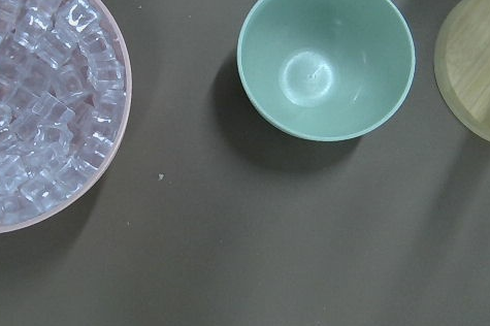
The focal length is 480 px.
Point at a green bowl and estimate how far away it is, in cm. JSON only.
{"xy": [326, 57], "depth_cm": 40.9}
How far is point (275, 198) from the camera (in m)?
0.404
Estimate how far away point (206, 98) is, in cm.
42.0
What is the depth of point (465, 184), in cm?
39.9
